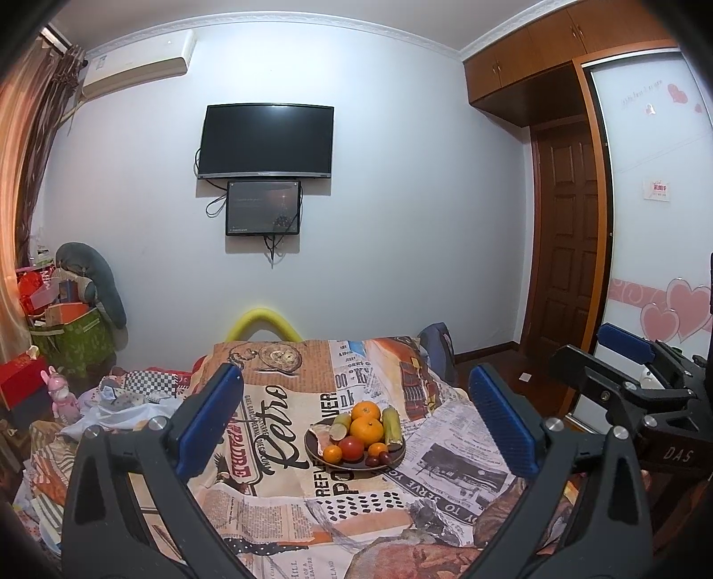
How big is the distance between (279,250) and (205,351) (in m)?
0.73

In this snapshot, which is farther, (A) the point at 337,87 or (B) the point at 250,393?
(A) the point at 337,87

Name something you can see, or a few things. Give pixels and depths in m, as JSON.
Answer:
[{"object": "fruit plate", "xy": [357, 466], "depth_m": 0.400}]

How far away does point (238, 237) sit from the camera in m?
1.35

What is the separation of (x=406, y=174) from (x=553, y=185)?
4.142 ft

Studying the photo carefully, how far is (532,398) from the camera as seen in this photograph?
144.0 cm

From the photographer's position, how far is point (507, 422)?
81mm

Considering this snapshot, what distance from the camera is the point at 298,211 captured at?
135.8 centimetres

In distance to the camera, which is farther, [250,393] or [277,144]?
[277,144]

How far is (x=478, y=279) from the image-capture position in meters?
1.91

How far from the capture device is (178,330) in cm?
131.9

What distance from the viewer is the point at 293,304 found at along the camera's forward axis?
1518mm

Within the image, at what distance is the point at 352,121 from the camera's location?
141.1cm

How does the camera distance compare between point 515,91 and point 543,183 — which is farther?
point 543,183

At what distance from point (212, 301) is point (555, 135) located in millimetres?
2725

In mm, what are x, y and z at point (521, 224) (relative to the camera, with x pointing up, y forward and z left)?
(528, 1979, -1389)

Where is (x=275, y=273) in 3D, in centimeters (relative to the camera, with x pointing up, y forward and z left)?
(7.6, 145.3, 44.9)

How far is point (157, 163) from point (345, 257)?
49.16 inches
